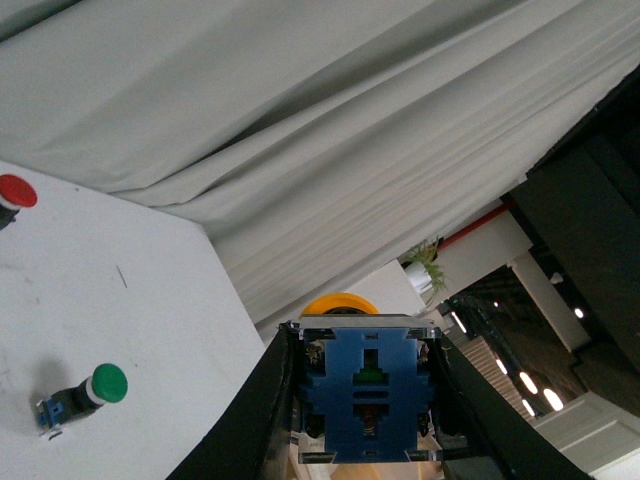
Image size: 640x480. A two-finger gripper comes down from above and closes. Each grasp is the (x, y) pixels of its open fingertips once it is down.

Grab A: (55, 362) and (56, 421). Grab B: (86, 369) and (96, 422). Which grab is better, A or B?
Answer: B

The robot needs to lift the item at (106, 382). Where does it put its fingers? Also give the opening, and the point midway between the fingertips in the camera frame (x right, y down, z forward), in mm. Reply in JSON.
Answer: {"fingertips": [[72, 368], [103, 424]], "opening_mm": 59, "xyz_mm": [-217, 140, 368]}

